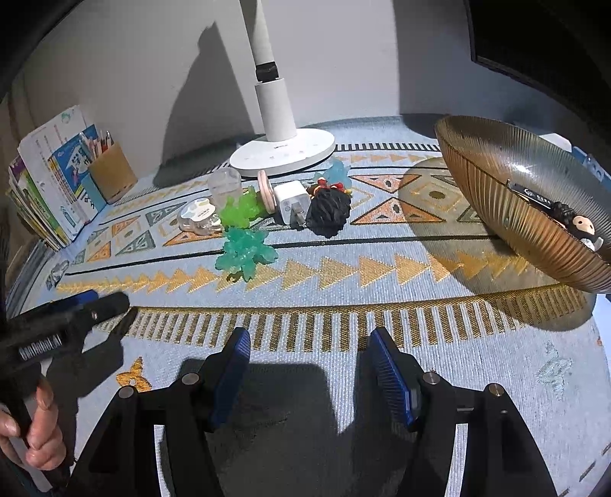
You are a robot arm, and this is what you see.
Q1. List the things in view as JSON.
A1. ["ribbed amber bowl", "small doll with black hair", "teal spiky toy", "bright green toy", "black spiky ball", "white plug-like object", "white stand with round base", "pencil cup", "books and papers", "patterned tablecloth", "gripper jaws", "hand"]

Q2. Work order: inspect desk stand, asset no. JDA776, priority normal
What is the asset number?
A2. JDA776

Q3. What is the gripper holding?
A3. Nothing; it's empty.

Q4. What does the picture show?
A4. A table with a patterned cloth holds a cluster of small colorful items, a ribbed amber bowl, a white stand and some books, with black gripper jaws in the foreground.

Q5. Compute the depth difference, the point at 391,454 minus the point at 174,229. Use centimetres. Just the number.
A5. -15.9

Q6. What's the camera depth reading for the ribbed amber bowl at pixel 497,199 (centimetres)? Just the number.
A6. 10.3

